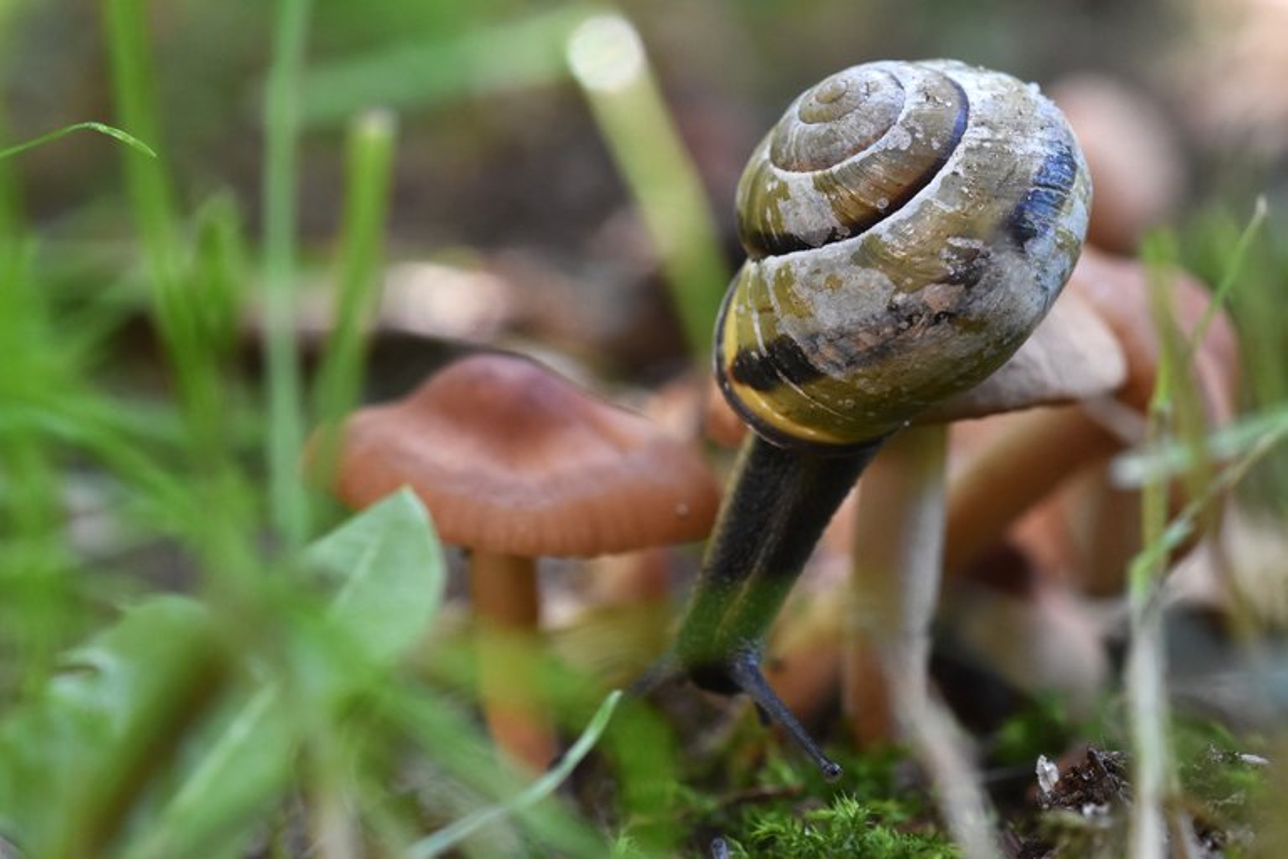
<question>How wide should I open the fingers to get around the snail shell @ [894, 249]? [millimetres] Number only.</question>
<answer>22</answer>
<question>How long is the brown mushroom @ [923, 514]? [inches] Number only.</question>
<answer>1.1</answer>
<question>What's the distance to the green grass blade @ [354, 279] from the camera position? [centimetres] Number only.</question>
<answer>12.5</answer>
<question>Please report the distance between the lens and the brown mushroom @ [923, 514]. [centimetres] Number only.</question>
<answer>11.4</answer>
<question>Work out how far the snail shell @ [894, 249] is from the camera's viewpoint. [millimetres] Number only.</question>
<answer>95</answer>
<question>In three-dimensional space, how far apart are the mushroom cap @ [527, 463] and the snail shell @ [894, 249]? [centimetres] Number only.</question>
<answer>2.9</answer>
